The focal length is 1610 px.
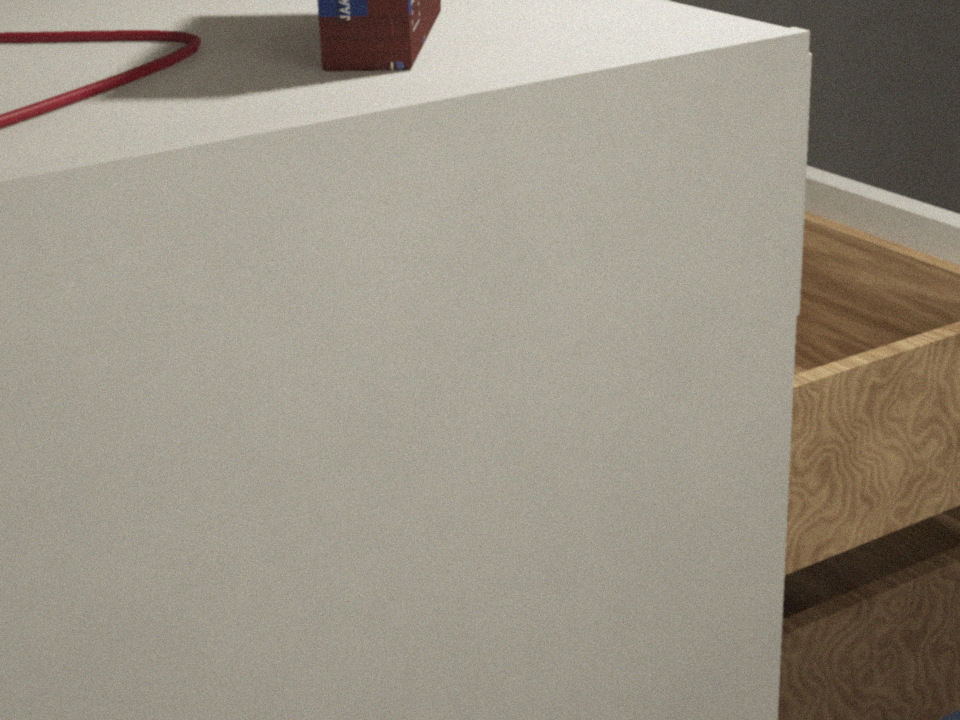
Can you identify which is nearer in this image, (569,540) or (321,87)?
(321,87)

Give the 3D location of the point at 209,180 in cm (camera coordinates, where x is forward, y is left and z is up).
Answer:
(39.8, 6.7, 4.4)

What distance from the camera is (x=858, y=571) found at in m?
0.773

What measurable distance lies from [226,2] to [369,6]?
0.130 m

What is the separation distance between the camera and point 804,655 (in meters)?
0.606

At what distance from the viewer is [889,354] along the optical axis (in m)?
0.579

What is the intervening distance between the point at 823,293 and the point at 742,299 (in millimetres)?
225

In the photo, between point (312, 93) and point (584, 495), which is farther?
point (584, 495)

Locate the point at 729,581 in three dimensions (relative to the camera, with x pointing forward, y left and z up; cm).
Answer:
(55.0, -8.5, -7.6)

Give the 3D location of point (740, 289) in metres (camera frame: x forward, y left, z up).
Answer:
(0.509, -0.082, 0.022)

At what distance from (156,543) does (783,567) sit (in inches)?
9.39

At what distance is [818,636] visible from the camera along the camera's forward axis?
60.7 centimetres

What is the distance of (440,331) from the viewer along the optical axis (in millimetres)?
451

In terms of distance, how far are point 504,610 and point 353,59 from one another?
0.173 m

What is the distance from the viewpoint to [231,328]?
16.32 inches

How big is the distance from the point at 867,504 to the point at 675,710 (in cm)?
11.0

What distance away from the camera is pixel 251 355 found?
42.0cm

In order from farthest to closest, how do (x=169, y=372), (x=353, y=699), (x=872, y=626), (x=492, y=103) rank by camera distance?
(x=872, y=626)
(x=353, y=699)
(x=492, y=103)
(x=169, y=372)

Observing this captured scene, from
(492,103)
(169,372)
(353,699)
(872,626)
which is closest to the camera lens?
(169,372)

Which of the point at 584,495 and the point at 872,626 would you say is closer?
the point at 584,495

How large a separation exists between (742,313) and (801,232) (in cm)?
4.0

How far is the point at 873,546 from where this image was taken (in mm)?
794

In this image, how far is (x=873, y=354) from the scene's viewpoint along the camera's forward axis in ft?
1.902
